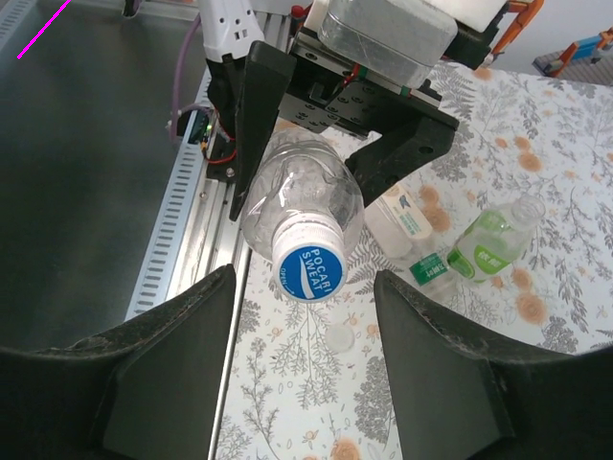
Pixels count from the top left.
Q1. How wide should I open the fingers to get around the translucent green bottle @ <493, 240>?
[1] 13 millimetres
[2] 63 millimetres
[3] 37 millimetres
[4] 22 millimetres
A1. [2] 63 millimetres

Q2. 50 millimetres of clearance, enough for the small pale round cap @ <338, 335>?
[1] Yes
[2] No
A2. [1] Yes

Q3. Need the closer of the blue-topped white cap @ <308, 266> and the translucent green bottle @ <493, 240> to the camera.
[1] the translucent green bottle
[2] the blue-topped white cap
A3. [2] the blue-topped white cap

